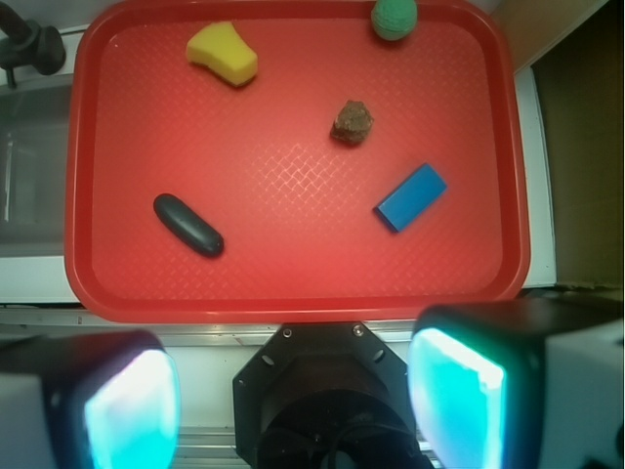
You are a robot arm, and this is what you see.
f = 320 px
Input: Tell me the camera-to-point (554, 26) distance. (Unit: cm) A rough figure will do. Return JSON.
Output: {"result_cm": 22}
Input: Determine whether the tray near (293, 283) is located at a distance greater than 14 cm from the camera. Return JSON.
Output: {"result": true}
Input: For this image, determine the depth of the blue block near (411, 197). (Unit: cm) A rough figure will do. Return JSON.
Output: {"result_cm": 27}
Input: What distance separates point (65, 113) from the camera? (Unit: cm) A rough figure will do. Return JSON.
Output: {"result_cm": 28}
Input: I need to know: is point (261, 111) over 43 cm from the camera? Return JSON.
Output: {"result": false}
